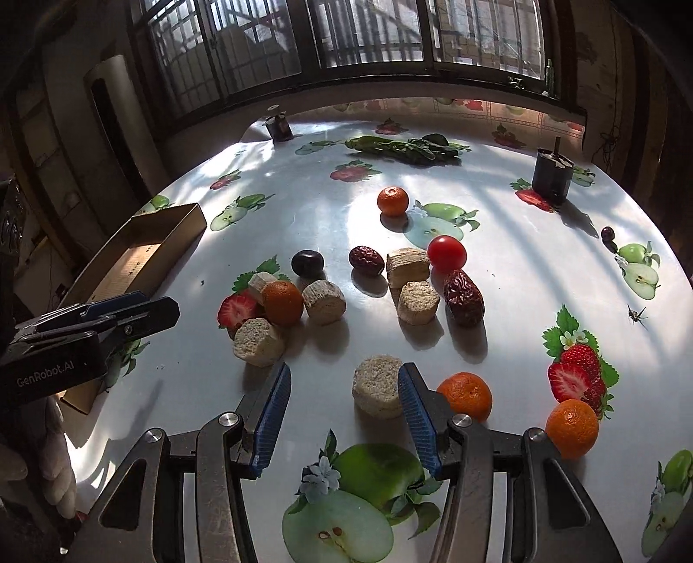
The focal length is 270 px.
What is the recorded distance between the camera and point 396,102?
0.499 m

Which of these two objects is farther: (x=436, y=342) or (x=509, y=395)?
(x=436, y=342)

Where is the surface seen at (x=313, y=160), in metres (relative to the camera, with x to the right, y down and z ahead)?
(-0.052, -0.249, 0.430)

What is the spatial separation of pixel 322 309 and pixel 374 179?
9.31 inches

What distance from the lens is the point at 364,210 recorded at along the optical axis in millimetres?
285

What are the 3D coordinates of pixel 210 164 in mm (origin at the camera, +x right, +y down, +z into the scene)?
(-327, -334, 539)

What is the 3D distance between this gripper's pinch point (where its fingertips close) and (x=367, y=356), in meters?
0.045

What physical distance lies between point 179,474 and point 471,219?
30.3cm

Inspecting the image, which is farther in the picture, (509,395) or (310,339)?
(310,339)

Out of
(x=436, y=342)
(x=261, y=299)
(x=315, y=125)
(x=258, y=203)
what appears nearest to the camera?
(x=436, y=342)

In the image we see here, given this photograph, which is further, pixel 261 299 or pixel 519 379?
pixel 261 299

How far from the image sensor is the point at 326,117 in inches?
23.08

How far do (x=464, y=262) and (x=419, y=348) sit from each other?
0.262 feet

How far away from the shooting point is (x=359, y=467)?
0.125 m

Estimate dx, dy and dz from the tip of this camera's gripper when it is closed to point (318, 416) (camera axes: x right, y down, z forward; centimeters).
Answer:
(-1.6, 3.4, 2.0)

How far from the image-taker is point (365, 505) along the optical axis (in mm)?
110

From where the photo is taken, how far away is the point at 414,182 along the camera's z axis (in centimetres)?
31.7

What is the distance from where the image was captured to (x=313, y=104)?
3.550ft

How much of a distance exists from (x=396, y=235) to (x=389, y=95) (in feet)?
3.719

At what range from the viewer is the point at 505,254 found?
8.30 inches

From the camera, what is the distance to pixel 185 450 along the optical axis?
60mm

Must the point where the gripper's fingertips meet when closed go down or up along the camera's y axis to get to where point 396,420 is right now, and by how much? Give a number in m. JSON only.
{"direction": "down", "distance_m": 0.034}

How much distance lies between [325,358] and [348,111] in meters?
0.647

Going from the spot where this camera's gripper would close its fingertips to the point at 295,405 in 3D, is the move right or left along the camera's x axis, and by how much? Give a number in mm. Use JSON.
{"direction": "left", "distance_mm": 31}

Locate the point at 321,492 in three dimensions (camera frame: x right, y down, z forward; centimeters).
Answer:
(-1.2, 10.6, 11.8)

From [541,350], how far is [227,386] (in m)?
0.224

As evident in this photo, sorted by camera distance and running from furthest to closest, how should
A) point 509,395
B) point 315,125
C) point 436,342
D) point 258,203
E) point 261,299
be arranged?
point 315,125, point 258,203, point 261,299, point 436,342, point 509,395
